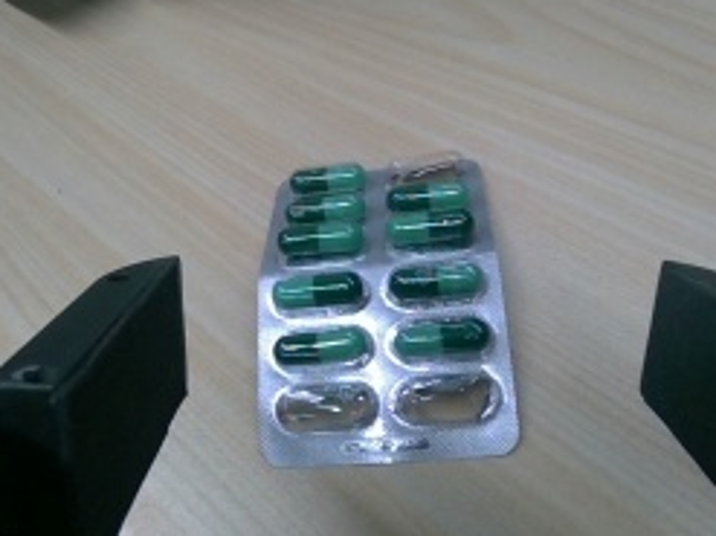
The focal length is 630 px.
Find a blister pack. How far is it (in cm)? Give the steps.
Location: (386, 314)
Opposite edges: (258, 320), (504, 303)
Size in the image = sqrt((504 - 258)**2 + (320 - 303)**2) = 247 px
Real size ~ 5.7 cm
Depth = focal length * real size / size in the image = 630 * 5.7 / 247 = 14.5 cm
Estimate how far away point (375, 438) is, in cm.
13.7
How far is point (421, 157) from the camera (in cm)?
18.0
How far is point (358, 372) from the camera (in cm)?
14.1
